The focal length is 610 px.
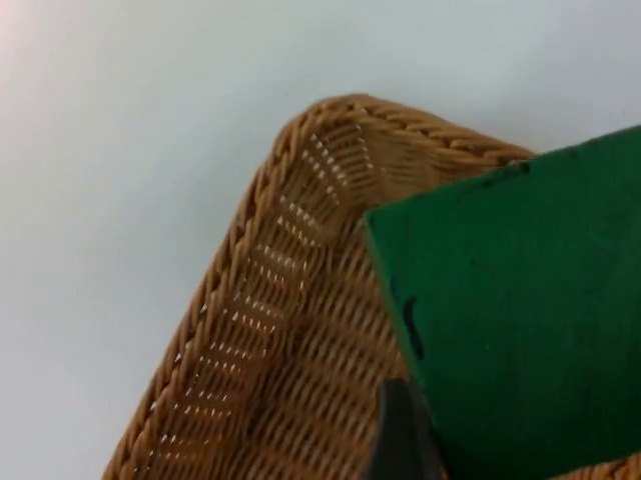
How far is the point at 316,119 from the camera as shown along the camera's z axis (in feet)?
0.912

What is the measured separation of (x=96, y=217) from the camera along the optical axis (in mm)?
377

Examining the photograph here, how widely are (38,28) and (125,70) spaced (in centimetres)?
8.2

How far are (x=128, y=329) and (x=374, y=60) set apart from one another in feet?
0.687

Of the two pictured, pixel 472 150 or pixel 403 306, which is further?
pixel 472 150

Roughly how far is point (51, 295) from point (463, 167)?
259 millimetres

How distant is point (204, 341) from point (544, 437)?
202 mm

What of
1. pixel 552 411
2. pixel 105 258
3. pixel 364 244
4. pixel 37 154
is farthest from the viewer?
pixel 37 154

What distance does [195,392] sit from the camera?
0.286 m

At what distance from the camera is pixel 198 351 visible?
0.278 meters

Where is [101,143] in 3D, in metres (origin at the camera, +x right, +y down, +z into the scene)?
(-0.137, -0.072, 0.387)

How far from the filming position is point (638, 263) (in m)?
0.098

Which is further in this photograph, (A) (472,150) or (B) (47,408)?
(B) (47,408)

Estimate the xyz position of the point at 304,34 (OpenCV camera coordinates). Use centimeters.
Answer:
(-0.8, -13.2, 36.3)

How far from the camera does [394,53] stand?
0.345m

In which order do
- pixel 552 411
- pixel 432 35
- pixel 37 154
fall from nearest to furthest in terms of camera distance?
pixel 552 411 → pixel 432 35 → pixel 37 154

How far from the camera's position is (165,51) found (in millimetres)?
388

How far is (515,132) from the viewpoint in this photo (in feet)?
1.042

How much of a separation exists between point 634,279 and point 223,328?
0.700ft

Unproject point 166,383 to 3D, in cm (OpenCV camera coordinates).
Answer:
(-6.9, 5.7, 27.7)

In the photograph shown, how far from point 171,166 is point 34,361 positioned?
0.469ft

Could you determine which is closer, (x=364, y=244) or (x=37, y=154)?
(x=364, y=244)

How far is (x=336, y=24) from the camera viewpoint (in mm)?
359
